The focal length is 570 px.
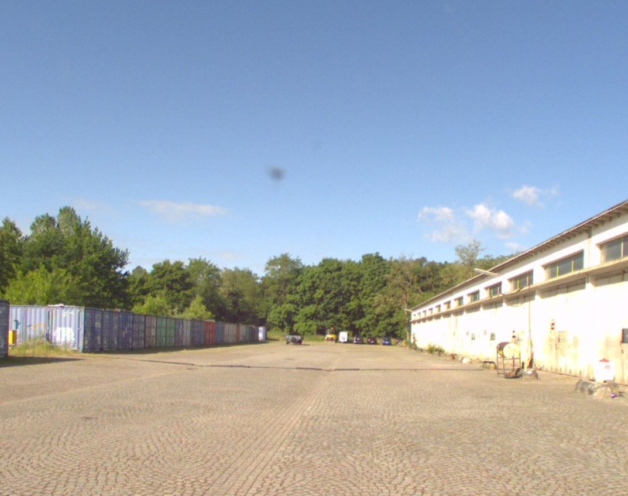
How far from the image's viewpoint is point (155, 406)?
10589mm

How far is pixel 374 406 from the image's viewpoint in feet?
39.7

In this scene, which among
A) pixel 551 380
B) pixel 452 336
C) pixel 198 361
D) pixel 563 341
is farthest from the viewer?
pixel 452 336

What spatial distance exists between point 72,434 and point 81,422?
944 mm

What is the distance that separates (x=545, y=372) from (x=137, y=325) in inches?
1025

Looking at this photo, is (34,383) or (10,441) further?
(34,383)

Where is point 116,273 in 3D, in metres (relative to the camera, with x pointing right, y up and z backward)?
(-27.01, -3.43, -75.12)

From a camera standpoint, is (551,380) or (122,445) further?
(551,380)

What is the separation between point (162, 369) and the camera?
73.7 ft

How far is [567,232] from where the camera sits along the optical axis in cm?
2325

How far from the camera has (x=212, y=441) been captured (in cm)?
746

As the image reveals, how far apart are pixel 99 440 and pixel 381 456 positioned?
145 inches

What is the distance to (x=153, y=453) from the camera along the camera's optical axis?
21.3 ft

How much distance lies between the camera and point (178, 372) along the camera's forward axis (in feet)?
69.3

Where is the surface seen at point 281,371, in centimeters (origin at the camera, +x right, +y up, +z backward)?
(-145, -511, -2312)

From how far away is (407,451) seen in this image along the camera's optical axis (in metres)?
7.18

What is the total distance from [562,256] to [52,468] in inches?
916

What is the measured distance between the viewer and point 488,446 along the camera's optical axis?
7.64 metres

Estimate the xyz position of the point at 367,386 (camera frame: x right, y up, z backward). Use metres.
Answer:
(1.59, -4.27, -17.42)

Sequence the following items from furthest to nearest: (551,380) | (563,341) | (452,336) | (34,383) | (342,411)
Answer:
(452,336) → (563,341) → (551,380) → (34,383) → (342,411)

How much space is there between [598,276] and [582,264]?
1865 mm

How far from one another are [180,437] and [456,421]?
504 centimetres
